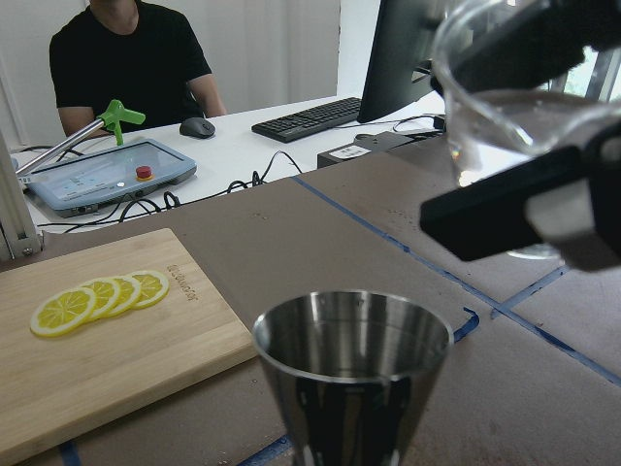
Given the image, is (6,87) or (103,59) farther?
(6,87)

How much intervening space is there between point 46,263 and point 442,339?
496 mm

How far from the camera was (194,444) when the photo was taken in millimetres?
330

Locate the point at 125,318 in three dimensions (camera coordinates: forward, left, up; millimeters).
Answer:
(418, 172, -77)

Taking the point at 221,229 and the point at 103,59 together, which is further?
the point at 103,59

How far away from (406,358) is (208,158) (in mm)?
1003

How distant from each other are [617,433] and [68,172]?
3.219ft

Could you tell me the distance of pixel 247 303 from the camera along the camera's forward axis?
1.535ft

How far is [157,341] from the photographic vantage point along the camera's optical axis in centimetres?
39.3

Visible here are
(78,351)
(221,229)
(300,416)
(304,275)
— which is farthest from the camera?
(221,229)

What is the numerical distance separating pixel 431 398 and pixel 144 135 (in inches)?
42.87

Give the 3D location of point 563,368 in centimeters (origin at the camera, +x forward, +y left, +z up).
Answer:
(39.6, -22.2, -11.7)

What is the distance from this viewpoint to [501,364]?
399 millimetres

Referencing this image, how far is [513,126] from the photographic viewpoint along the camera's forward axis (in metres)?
0.093

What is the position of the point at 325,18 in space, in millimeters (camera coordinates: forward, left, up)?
(2196, -70, 1055)

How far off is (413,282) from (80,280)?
1.166 feet

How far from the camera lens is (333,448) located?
10.3cm

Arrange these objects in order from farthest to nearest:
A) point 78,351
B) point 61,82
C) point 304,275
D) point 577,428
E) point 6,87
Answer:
point 6,87 → point 61,82 → point 304,275 → point 78,351 → point 577,428

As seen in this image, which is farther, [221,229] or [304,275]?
[221,229]

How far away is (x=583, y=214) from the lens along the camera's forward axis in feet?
0.268

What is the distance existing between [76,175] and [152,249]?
51.8cm

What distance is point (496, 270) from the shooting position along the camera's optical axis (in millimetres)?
523

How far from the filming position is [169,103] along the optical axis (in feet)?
4.895
